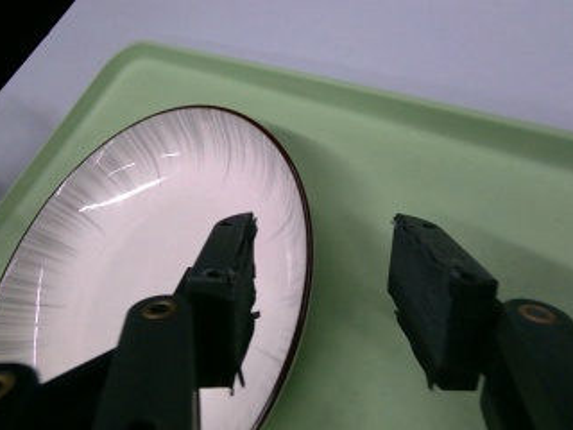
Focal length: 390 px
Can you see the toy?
no
Can the camera see the tray right now?
yes
Straight-line distance, the surface at (158, 201) to the surface at (0, 309) (centimeters)?
9.8
how far the surface at (360, 305) from the plate at (111, 249)
(Unit: centimeters)
Not visible? Then just say not visible.
14.4
